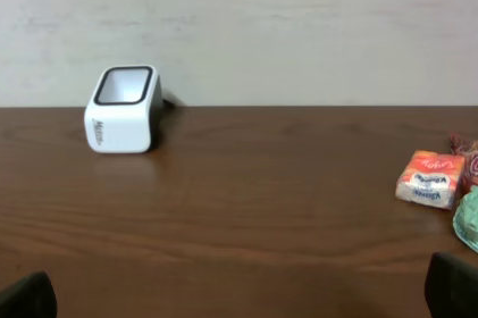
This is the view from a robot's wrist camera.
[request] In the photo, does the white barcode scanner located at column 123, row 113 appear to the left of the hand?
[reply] yes
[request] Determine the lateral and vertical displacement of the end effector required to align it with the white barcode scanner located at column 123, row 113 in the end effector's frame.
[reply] 0.140 meters to the left, 0.070 meters down
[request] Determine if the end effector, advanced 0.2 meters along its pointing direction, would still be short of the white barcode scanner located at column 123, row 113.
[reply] yes
